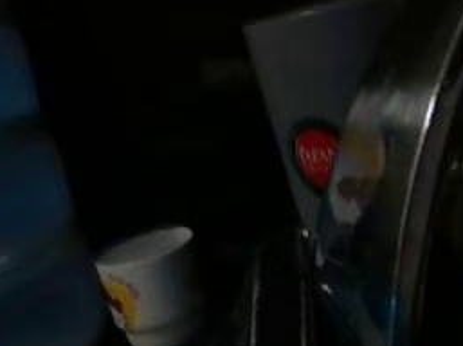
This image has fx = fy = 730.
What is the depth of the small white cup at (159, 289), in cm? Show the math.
Actual span ≈ 7.4 cm
Edges: (109, 302), (193, 281)
Span in the image = √((193 - 109)² + (302 - 281)²) = 87 px
Depth = focal length · actual span / span in the image = 730 · 7.4 / 87 = 62.1 cm
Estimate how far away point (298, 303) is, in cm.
7.5
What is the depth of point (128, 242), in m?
0.67
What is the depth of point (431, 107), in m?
0.07
